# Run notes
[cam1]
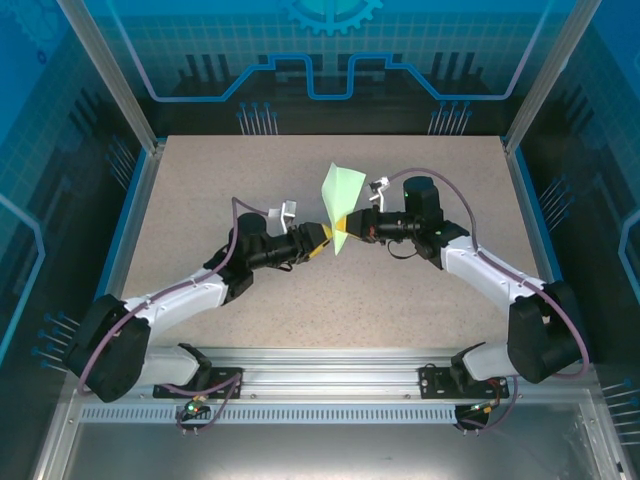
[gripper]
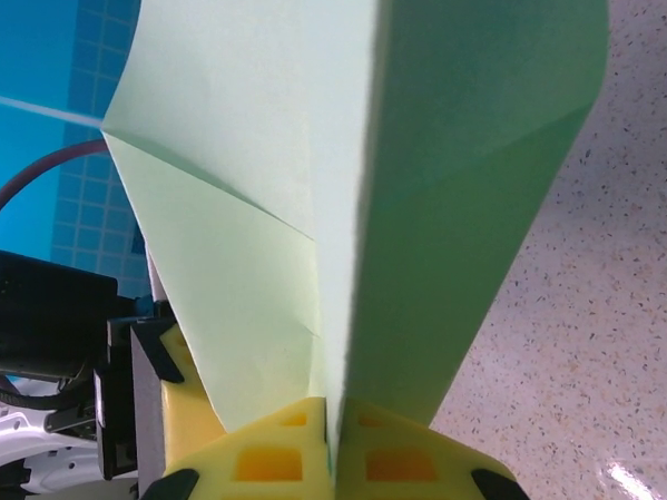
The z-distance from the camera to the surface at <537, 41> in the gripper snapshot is 2.7 inches.
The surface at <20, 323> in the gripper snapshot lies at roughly 7.7 inches from the camera.
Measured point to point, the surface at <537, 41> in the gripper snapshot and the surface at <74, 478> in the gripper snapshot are 19.7 inches apart.
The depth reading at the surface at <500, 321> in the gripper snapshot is 13.7 inches.
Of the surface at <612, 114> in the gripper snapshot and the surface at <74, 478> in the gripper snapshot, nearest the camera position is the surface at <612, 114> in the gripper snapshot.
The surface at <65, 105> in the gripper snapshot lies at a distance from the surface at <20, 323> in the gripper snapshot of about 20.4 inches.
